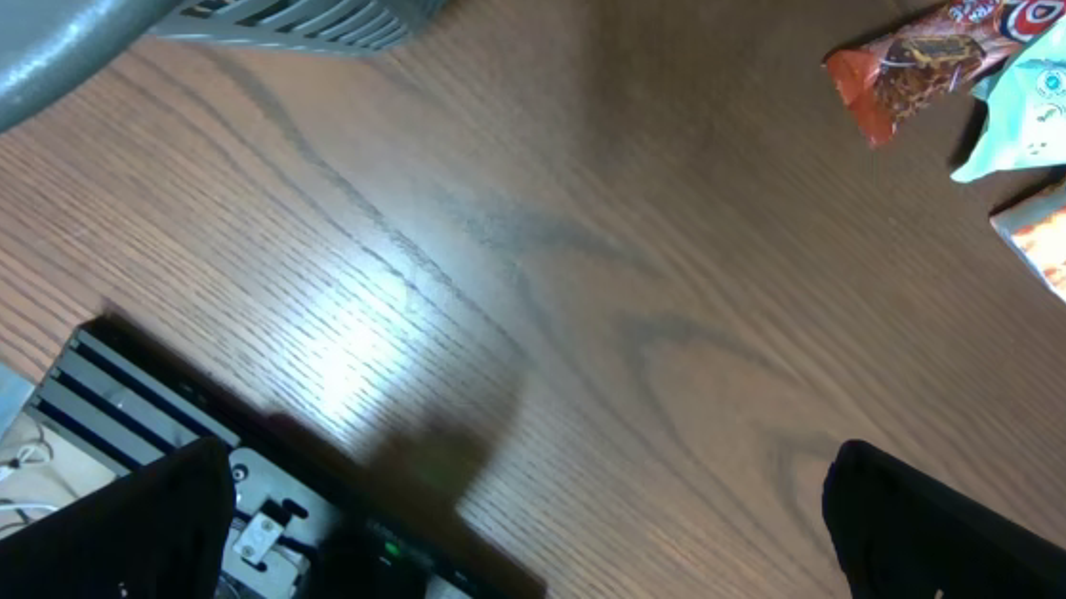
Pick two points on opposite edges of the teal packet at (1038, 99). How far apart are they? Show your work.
Actual size ~ 5.7 cm
Opposite edges: (1031, 44), (1048, 165)
Apparent size = sqrt((1048 - 1031)**2 + (165 - 44)**2) = 122 px
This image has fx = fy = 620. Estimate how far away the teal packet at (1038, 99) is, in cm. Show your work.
Distance from the camera = focal length * actual size / apparent size = 620 * 5.7 / 122 = 29.0 cm
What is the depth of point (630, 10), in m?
0.31
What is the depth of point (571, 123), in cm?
32.3
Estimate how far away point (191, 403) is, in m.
0.33
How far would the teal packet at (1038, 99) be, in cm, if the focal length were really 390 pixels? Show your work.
Distance from the camera = focal length * actual size / apparent size = 390 * 5.7 / 122 = 18.2 cm
